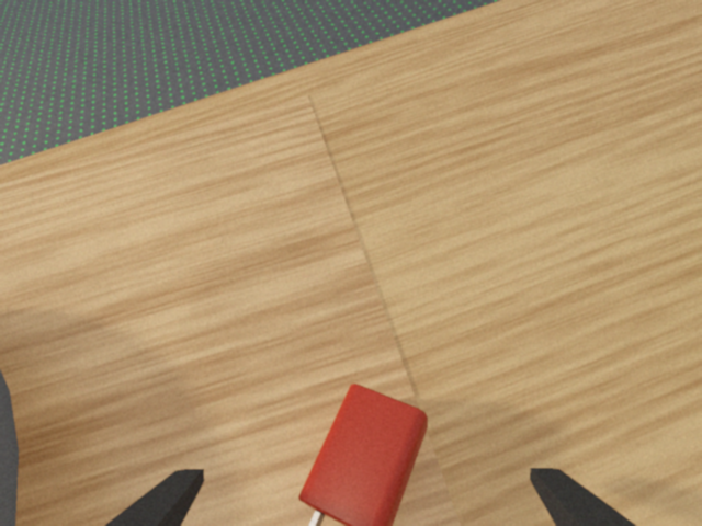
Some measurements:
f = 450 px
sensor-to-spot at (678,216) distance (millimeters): 175
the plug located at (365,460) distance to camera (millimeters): 124
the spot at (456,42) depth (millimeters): 268
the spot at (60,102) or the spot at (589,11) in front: spot at (589,11)
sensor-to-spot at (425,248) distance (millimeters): 184
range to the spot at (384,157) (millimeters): 220
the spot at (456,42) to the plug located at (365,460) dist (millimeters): 242
